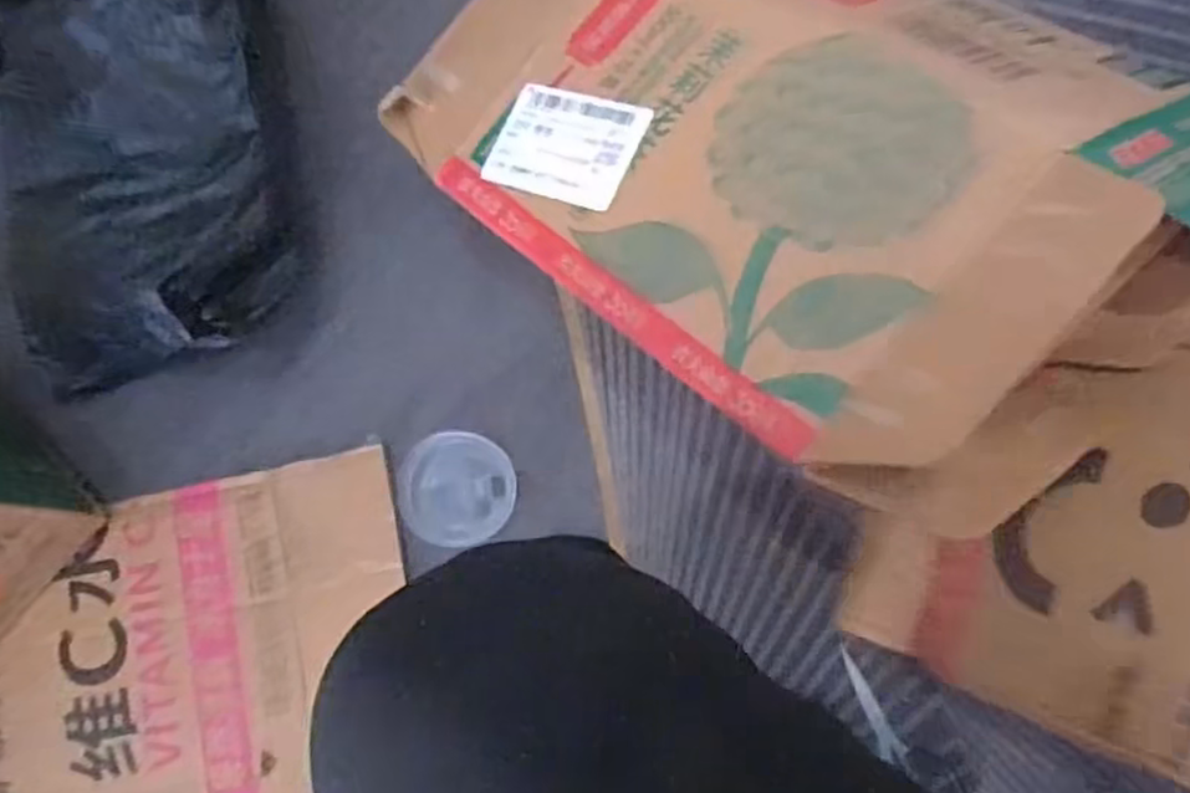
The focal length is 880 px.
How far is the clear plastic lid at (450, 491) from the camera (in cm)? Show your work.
Edges: (457, 430), (457, 552)
True span ≈ 9.3 cm
Span in the image = 552 - 430 = 122 px
Distance from the camera = focal length · true span / span in the image = 880 · 9.3 / 122 = 67.1 cm
